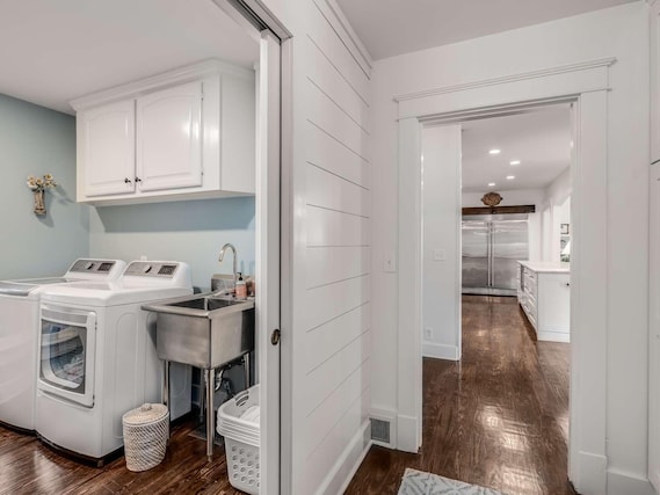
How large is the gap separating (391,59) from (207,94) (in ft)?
3.96

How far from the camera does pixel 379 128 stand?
2080mm

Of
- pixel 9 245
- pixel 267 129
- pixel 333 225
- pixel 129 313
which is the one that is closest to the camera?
pixel 267 129

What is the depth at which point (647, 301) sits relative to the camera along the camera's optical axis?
1.55 metres

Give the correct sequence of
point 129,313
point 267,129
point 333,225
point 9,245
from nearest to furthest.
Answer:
point 267,129 < point 333,225 < point 129,313 < point 9,245

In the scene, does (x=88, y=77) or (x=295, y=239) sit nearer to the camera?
(x=295, y=239)

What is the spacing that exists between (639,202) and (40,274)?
4.19 metres

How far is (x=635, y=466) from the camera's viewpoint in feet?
5.13

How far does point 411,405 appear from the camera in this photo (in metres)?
2.00

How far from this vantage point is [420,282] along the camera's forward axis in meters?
2.02

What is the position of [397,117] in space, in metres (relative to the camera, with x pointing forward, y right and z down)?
(2.03, 0.41, -0.80)

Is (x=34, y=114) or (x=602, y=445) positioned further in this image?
(x=34, y=114)

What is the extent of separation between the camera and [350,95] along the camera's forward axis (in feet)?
5.91

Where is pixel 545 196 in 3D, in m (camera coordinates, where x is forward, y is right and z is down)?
(7.62, 5.00, -1.18)

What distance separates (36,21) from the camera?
177cm

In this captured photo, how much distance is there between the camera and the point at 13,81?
2.43 m

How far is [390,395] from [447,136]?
2.82 metres

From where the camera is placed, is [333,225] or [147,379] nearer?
[333,225]

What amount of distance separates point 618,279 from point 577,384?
22.1 inches

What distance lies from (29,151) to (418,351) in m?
3.45

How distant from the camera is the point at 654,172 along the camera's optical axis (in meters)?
1.50

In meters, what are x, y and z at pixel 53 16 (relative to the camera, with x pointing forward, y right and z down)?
(1.74, -1.43, -1.20)

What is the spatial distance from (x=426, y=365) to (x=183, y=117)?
3.16 metres
